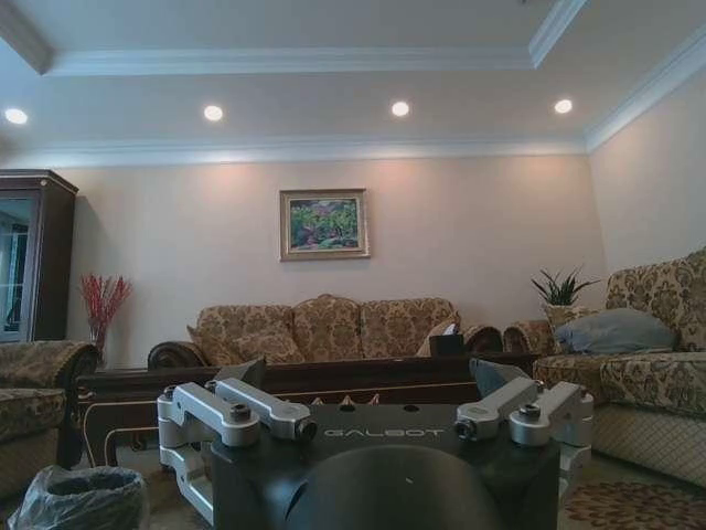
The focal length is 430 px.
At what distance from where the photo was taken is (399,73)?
116.85 inches

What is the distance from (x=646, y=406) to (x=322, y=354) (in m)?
1.948

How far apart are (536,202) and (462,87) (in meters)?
1.284

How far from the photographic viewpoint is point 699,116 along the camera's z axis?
2808 millimetres

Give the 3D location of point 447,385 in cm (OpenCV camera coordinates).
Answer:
(35.0, 41.5, 151.6)

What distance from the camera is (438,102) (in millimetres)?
3337

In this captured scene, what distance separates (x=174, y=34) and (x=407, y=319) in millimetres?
2443

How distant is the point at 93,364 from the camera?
6.942 feet

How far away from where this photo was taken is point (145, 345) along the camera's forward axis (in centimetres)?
333.2

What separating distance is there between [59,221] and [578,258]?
4.263 meters

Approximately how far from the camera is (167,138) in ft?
12.030

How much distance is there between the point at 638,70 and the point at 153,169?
3841mm

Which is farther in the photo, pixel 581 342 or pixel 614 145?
pixel 614 145

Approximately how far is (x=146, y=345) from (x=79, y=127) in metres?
1.813

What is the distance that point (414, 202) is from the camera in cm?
374.2

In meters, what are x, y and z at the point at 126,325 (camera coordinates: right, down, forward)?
(-1.748, 0.451, 3.382)

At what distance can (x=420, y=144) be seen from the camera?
12.654 ft

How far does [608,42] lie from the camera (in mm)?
2780

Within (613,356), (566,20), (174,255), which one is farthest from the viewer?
(174,255)

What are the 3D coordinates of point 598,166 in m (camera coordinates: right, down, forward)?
(2.236, -0.909, 3.817)

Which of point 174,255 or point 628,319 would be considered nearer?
point 628,319

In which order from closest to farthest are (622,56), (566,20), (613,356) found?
(613,356)
(566,20)
(622,56)
